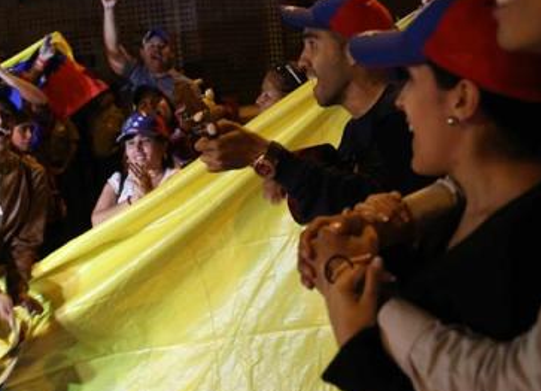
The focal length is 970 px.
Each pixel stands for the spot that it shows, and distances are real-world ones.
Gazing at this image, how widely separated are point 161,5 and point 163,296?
12.6 metres

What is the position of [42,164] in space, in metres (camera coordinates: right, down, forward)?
(-1.39, -0.19, 5.87)

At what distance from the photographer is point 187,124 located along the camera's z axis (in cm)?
321

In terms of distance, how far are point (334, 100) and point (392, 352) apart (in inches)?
68.9

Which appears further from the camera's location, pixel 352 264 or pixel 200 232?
pixel 200 232

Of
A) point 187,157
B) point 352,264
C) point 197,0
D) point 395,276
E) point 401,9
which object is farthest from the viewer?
point 401,9

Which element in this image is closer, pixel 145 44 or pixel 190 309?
pixel 190 309

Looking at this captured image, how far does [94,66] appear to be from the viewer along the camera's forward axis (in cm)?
1715

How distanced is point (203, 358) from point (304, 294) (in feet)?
1.67

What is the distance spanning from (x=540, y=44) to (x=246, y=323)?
8.76 feet

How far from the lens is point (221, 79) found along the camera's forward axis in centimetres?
1532

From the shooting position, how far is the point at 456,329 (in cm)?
155

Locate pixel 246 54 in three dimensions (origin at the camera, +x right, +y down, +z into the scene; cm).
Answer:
(-39, -230, 1575)

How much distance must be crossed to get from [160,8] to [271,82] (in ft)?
32.2

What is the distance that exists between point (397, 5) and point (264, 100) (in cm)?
1572

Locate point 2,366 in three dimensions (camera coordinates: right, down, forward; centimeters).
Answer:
(-115, 73, 414)

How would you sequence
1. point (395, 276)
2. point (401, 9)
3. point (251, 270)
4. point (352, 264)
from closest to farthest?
point (352, 264) → point (395, 276) → point (251, 270) → point (401, 9)

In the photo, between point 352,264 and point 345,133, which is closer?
point 352,264

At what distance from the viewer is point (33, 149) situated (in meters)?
5.85

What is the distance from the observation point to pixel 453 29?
1.73 m

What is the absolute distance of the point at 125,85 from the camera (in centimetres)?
746

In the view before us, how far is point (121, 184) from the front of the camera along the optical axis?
17.3 feet

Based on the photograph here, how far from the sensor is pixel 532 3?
56.3 inches
